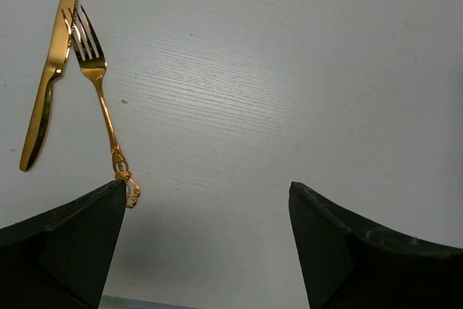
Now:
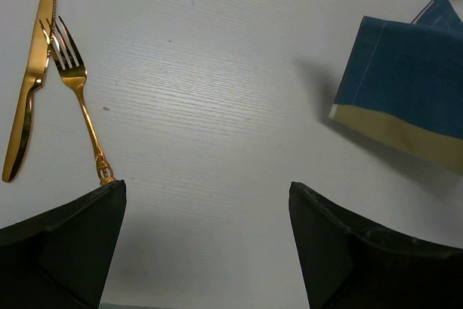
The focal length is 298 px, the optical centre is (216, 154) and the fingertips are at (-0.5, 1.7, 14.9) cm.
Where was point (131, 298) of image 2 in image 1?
[141, 292]
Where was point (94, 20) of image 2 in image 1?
[115, 11]
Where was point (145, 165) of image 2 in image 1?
[161, 161]
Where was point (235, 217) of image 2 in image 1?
[250, 218]
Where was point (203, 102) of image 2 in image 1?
[223, 99]
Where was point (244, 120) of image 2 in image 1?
[264, 119]
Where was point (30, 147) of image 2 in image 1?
[48, 137]
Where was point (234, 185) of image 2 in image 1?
[251, 185]
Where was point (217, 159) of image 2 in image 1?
[234, 157]
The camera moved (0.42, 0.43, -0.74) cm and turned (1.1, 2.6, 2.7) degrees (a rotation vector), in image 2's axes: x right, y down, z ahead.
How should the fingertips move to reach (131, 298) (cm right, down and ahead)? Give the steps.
In image 1: (141, 292)
Lens distortion: small
With the camera's turn undone = (141, 292) rotated by (-1.1, -2.6, -2.7) degrees = (133, 305)
Parallax in y = 305 - 298 = 7 px, too small to triangulate
Depth ≈ 32.2 cm
Right of the camera ≈ -9.3 cm
Down from the camera ≈ 15.7 cm
From the fingertips = (right, down, depth) - fingertips = (-9.3, 15.7, 32.2) - (-0.5, 1.7, 14.9) = (-8.8, 14.0, 17.3) cm
Between the fingers? no
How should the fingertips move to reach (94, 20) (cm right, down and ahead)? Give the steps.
In image 1: (115, 11)
Lens distortion: small
With the camera's turn undone = (115, 11) rotated by (-1.1, -2.6, -2.7) degrees = (94, 21)
Parallax in y = 21 - 20 = 1 px, too small to triangulate
Depth ≈ 30.9 cm
Right of the camera ≈ -12.9 cm
Down from the camera ≈ -14.1 cm
From the fingertips = (right, down, depth) - fingertips = (-12.9, -14.1, 30.9) - (-0.5, 1.7, 14.9) = (-12.4, -15.8, 16.0) cm
Between the fingers? no
